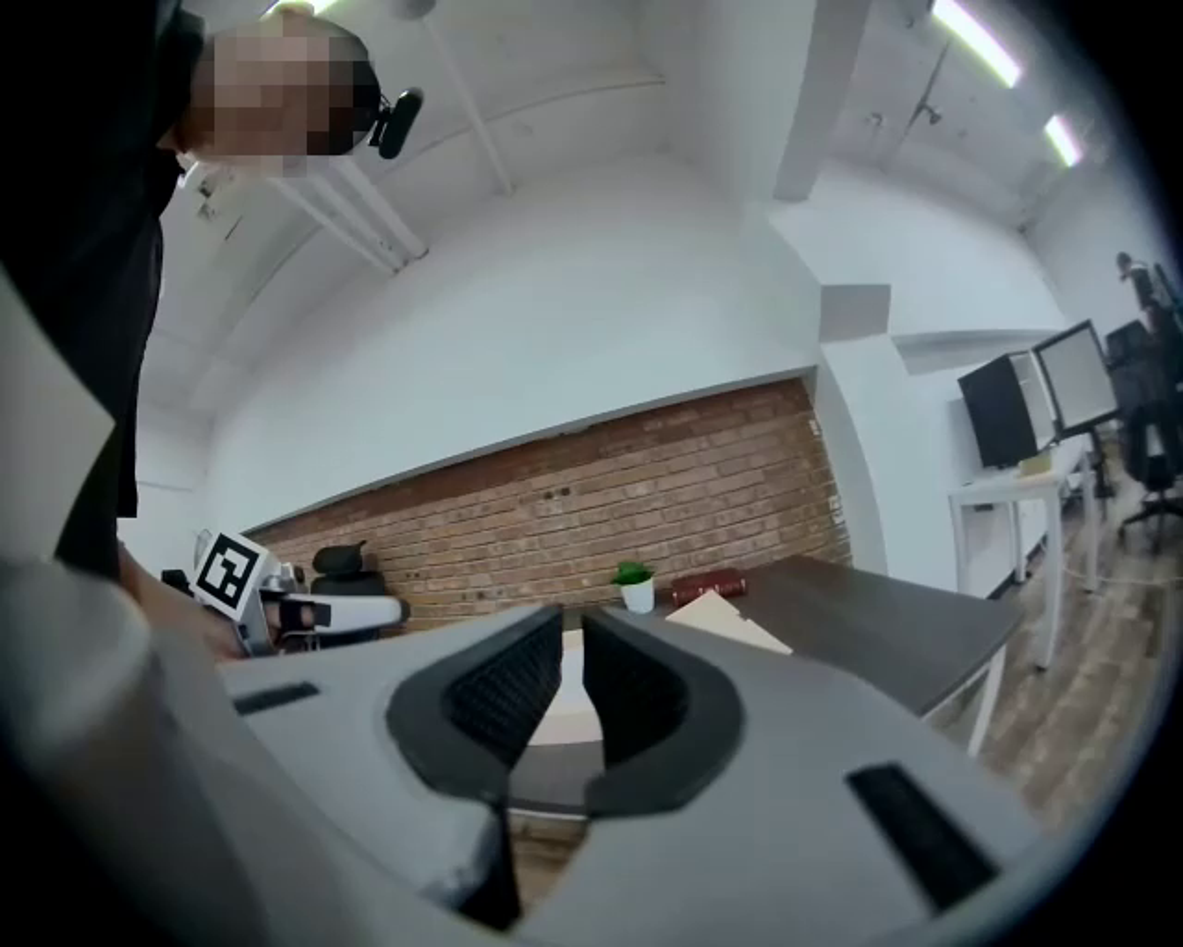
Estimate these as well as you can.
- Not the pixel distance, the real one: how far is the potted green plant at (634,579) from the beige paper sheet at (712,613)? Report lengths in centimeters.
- 31.4 centimeters
